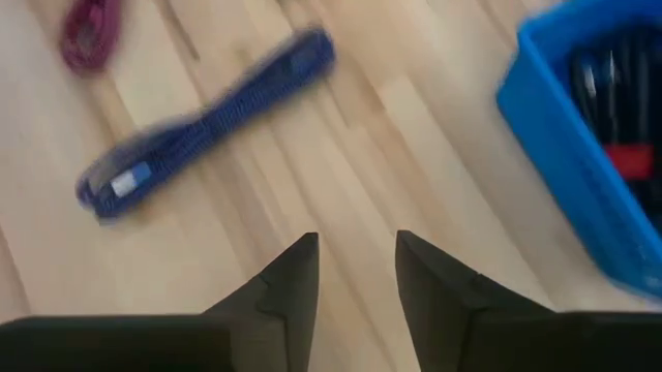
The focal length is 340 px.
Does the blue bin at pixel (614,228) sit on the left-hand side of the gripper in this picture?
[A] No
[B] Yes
[A] No
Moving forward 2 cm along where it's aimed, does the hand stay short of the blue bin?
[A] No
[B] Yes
[B] Yes
